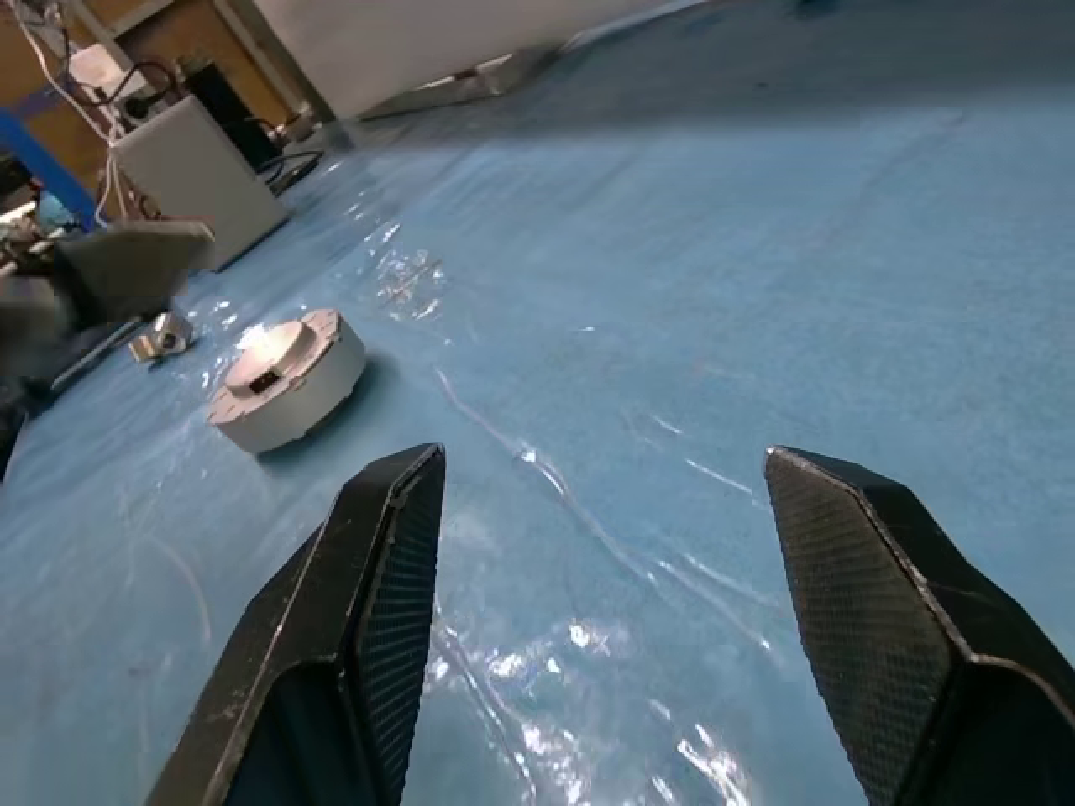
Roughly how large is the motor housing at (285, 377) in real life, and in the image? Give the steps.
Physical span ≈ 8.1 cm
Endpoints: (223, 433), (346, 324)
Apparent span = √((346 - 223)² + (433 - 324)²) = 164 px
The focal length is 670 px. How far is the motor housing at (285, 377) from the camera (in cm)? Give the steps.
Depth = focal length × physical span / apparent span = 670 × 8.1 / 164 = 33.1 cm
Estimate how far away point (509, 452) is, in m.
0.245
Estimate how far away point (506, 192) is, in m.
0.467
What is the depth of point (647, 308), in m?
0.268
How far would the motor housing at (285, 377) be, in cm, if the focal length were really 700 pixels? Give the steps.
Depth = focal length × physical span / apparent span = 700 × 8.1 / 164 = 34.6 cm
